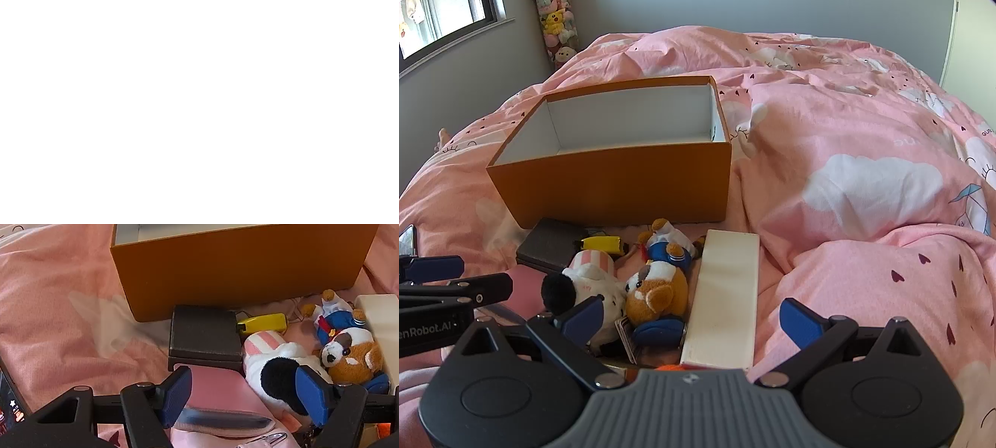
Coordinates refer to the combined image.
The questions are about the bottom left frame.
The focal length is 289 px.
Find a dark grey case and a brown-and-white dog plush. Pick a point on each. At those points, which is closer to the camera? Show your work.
Dark grey case: pixel (203, 338), depth ≈ 28.9 cm
Brown-and-white dog plush: pixel (354, 354), depth ≈ 25.3 cm
Comparison: 25.3 < 28.9
Closer to the camera: brown-and-white dog plush
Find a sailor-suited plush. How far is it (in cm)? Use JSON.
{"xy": [334, 315], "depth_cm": 29.7}
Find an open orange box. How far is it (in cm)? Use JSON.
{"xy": [242, 254], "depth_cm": 28.7}
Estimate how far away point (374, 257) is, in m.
0.393
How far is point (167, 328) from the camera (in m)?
0.335
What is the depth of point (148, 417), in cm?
7.7
